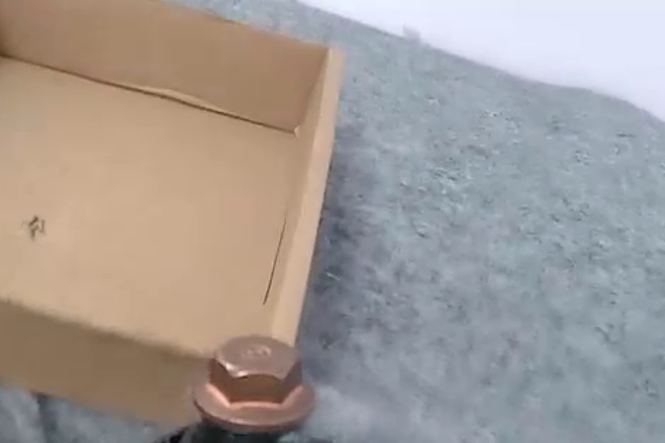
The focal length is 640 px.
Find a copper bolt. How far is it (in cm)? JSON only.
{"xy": [253, 391], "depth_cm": 11.2}
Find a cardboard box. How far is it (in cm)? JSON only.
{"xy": [75, 170], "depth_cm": 22.8}
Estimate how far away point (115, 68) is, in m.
0.27
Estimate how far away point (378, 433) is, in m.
0.18
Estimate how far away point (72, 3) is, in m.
0.25
